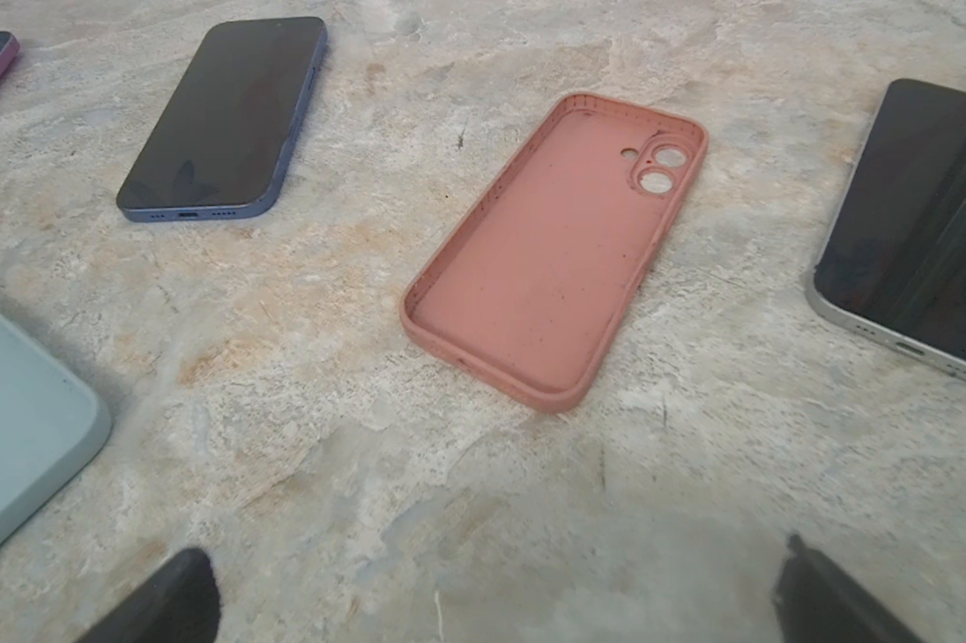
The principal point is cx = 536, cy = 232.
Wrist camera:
[request] so where's the silver phone relative to the camera? x, y, z please, in m, axes x right, y up, z backward.
[reply] (0.170, 0.006, -0.226)
